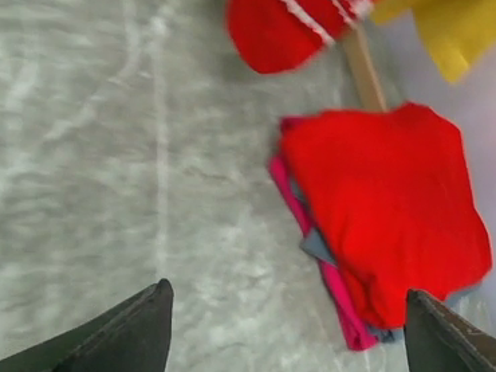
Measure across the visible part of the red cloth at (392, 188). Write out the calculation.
Physical span ≈ 20.9 cm
Endpoints: (356, 112), (444, 297)
Span in pixels = √((444 - 356)² + (297 - 112)²) = 205 px
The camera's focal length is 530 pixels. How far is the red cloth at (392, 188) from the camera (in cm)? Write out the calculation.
Distance from the camera = focal length · physical span / span in pixels = 530 · 20.9 / 205 = 54.0 cm
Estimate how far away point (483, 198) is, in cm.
71.2
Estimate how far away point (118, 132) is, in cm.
38.6
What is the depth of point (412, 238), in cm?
52.4
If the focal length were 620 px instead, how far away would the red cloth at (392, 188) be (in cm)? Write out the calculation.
Distance from the camera = focal length · physical span / span in pixels = 620 · 20.9 / 205 = 63.2 cm
